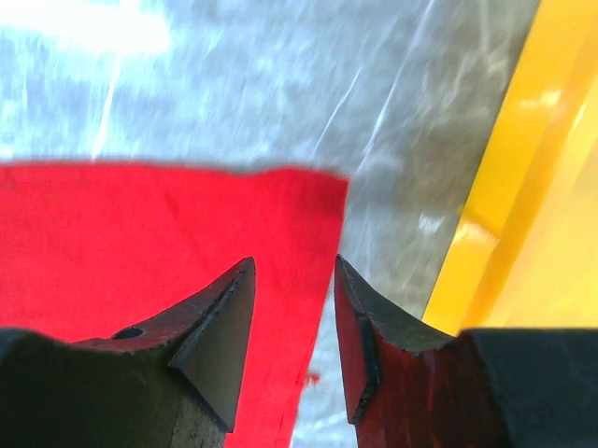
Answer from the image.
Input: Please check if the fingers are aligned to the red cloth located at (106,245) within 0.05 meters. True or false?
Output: False
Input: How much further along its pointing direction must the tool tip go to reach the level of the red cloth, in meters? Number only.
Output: 0.029
